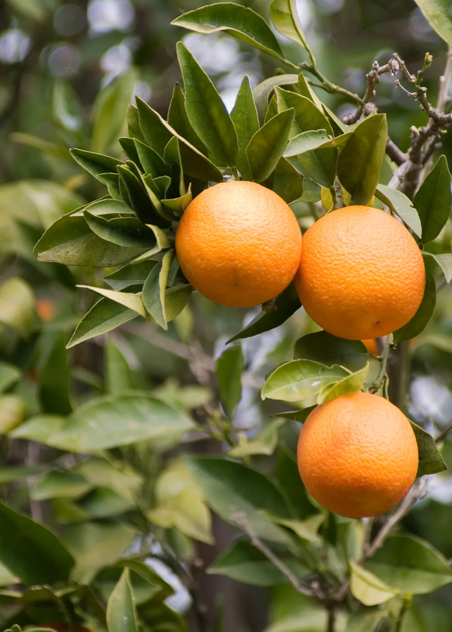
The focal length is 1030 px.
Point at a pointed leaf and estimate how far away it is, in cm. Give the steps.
Location: (207, 110)
Edges: (178, 43), (231, 165)
Size in the image = √((231 - 178)² + (165 - 43)²) = 133 px
True size ≈ 7.5 cm
Depth = focal length × true size / size in the image = 1030 × 7.5 / 133 = 58.1 cm
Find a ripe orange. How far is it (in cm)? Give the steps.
Location: (359, 273)
Edges: (338, 210), (381, 335)
Size in the image = √((381 - 338)² + (335 - 210)²) = 132 px
True size ≈ 7.0 cm
Depth = focal length × true size / size in the image = 1030 × 7.0 / 132 = 54.6 cm
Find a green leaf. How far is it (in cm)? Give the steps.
Location: (119, 423)
Edges: (48, 438), (183, 413)
Size in the image = √((183 - 48)² + (438 - 413)²) = 137 px
True size ≈ 10.5 cm
Depth = focal length × true size / size in the image = 1030 × 10.5 / 137 = 78.9 cm
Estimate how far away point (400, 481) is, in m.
0.54
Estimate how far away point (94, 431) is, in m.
0.77
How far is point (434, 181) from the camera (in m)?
0.58
